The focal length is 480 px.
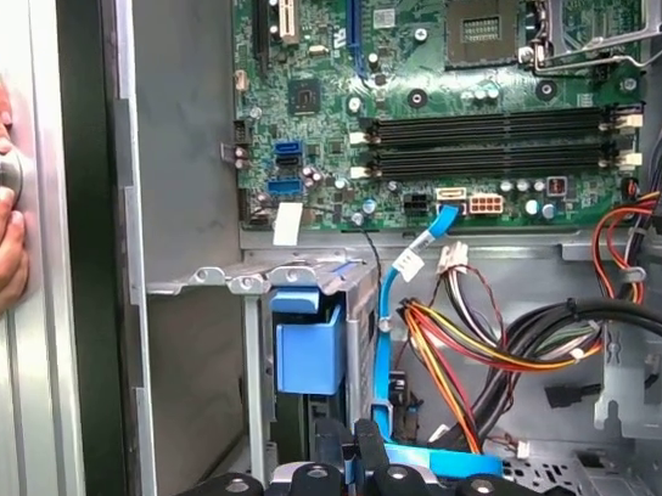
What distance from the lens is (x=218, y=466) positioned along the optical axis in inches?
11.11

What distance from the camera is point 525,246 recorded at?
30.5cm

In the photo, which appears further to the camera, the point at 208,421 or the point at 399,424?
the point at 399,424

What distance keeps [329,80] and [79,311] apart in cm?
21.1

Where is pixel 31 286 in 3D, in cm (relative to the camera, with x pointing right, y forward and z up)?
(-24.8, 38.8, -3.2)

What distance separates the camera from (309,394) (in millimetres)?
185

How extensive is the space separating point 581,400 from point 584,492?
0.183ft

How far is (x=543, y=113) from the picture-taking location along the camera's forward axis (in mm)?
284

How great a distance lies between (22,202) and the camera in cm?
38.6

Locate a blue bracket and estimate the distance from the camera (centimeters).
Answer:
(306,350), 17.9 centimeters

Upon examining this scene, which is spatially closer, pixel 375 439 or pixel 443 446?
pixel 375 439

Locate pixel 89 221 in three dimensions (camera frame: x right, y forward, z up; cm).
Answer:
(-8.9, 17.5, 1.0)

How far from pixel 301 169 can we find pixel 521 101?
0.142 m

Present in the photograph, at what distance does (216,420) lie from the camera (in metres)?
0.288

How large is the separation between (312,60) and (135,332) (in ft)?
0.700

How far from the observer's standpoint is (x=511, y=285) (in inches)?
12.18

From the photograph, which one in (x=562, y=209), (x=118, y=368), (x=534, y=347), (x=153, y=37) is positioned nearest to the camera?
(x=118, y=368)

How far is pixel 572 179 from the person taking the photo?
0.945ft
